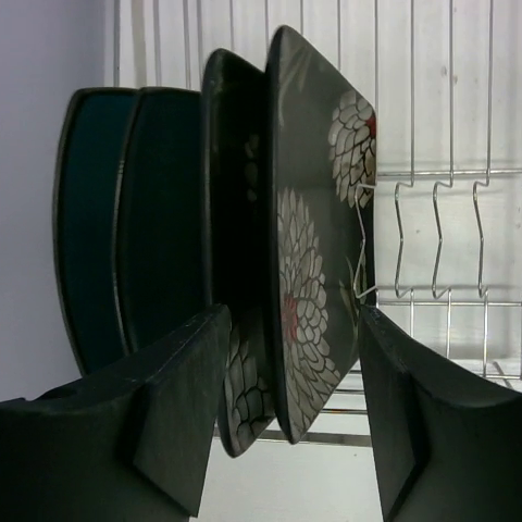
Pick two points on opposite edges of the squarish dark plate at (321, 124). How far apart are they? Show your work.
Physical size ≈ 19.2 cm
Edge pixels: (314, 418), (320, 55)
Size in pixels = √((320 − 314)² + (418 − 55)²) = 363 px
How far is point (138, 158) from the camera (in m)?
0.198
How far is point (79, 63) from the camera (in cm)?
39.3
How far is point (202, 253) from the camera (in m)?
0.180
